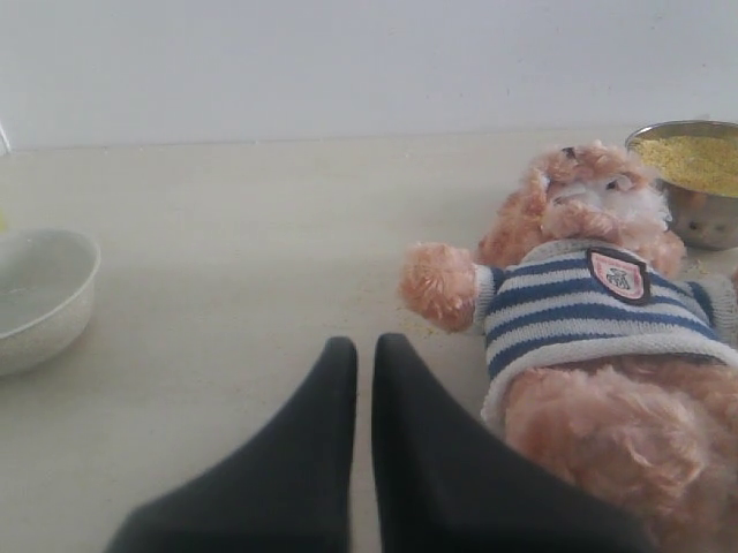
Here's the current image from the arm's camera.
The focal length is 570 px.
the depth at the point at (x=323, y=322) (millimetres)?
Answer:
I'd estimate 409 mm.
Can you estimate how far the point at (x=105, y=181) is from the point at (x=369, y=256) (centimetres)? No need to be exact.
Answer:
approx 33 cm
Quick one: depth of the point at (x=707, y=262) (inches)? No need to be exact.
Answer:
17 in.
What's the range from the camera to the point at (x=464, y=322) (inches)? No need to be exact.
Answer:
Around 12 in.
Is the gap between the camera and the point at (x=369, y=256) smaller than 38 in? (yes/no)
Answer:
yes
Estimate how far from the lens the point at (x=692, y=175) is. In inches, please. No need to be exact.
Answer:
The point at (x=692, y=175) sits about 19 in away.
